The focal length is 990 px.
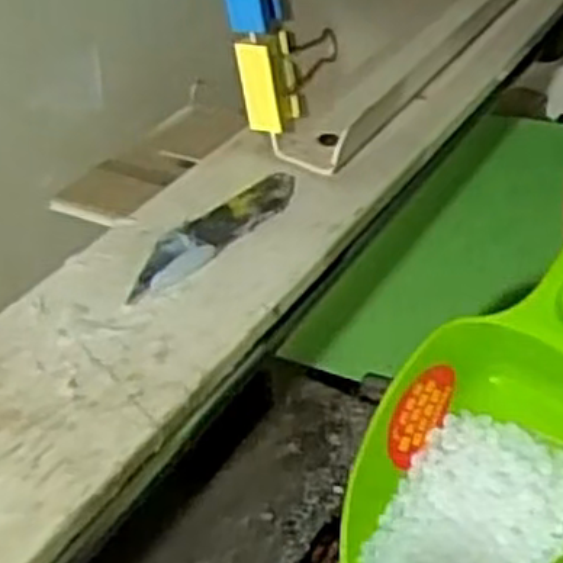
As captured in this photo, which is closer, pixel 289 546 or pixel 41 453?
pixel 41 453

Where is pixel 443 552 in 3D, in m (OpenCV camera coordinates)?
(0.060, 0.099, 0.374)

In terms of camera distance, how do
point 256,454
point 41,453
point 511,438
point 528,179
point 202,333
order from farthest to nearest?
point 528,179, point 256,454, point 511,438, point 202,333, point 41,453

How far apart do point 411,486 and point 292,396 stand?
0.092m

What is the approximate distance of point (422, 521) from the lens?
380mm

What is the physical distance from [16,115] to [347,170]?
35.7 cm

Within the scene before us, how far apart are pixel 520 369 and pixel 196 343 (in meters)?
0.129

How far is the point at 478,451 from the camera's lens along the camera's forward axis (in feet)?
1.279

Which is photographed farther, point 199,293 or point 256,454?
point 256,454

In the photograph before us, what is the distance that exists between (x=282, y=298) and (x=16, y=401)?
0.102 m

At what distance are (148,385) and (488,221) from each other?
12.10 inches

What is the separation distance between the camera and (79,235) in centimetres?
75.4

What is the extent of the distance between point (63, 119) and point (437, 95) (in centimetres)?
33.9

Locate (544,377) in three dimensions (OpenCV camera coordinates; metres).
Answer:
(0.102, 0.037, 0.384)

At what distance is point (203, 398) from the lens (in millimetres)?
340

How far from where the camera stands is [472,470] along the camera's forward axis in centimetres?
38.7

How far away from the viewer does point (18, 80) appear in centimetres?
70.1

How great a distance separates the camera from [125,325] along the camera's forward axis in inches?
13.92

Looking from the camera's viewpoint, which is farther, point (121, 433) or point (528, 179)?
point (528, 179)

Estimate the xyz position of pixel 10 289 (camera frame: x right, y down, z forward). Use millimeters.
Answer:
(-192, 5, 729)

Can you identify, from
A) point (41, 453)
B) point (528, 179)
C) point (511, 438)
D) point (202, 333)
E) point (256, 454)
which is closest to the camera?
point (41, 453)

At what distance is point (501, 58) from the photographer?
0.540 m

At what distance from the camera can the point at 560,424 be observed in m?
0.384
